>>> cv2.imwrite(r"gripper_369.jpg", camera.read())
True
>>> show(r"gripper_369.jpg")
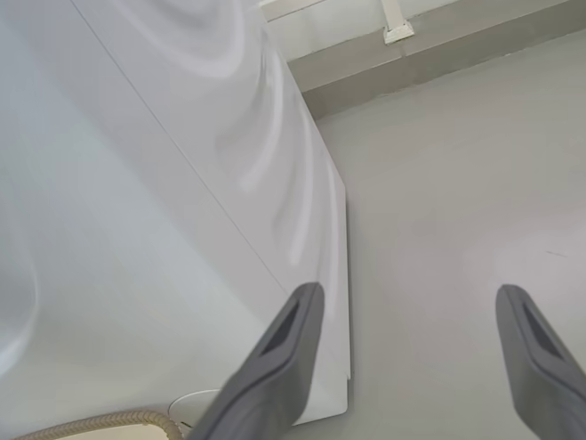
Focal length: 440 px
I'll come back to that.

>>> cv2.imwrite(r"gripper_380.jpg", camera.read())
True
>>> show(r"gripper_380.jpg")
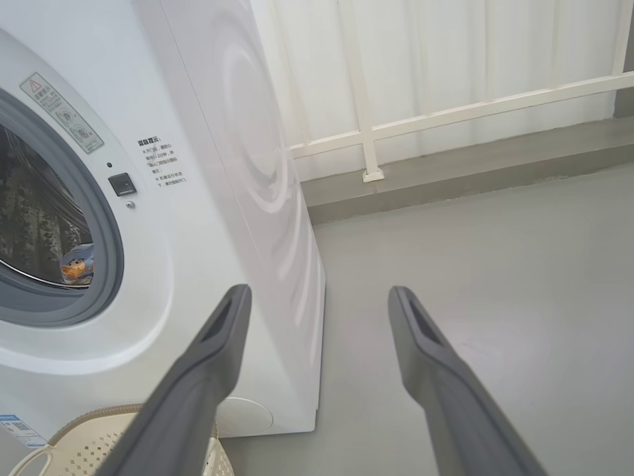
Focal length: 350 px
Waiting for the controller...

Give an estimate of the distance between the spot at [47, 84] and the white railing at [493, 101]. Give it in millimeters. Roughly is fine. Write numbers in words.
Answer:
one thousand two hundred forty-nine millimetres
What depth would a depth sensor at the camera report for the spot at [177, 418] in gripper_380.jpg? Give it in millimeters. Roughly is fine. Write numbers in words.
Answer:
sixty-two millimetres
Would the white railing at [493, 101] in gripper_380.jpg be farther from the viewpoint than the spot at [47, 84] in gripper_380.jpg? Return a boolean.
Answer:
true
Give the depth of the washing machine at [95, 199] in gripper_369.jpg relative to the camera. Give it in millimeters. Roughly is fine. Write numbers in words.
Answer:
two hundred ninety-four millimetres
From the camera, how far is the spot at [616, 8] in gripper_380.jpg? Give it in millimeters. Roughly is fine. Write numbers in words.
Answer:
one thousand fifty-four millimetres
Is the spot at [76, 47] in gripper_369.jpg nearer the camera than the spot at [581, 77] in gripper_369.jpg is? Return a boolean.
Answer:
true
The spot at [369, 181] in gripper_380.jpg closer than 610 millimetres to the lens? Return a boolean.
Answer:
false
